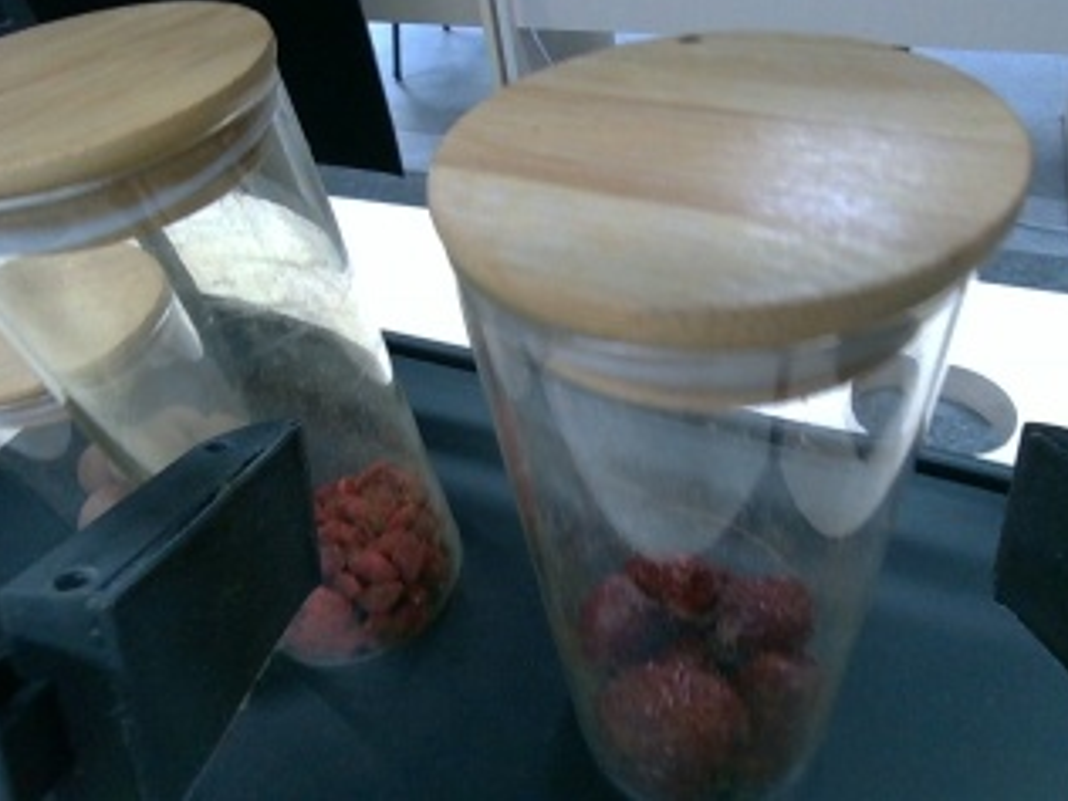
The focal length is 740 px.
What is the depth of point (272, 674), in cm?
21.2
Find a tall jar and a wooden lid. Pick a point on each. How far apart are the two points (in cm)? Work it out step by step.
Tall jar: at (92, 177), depth ~ 10.5 cm
Wooden lid: at (721, 190), depth ~ 7.7 cm
Offset in the image plane ~ 8.6 cm
Depth offset = 10.5 - 7.7 = 2.8 cm
Distance = sqrt(offset in the image plane**2 + depth offset**2) = sqrt(8.6**2 + 2.8**2) = 9.0 cm
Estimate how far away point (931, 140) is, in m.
0.080
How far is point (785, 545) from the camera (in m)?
0.096
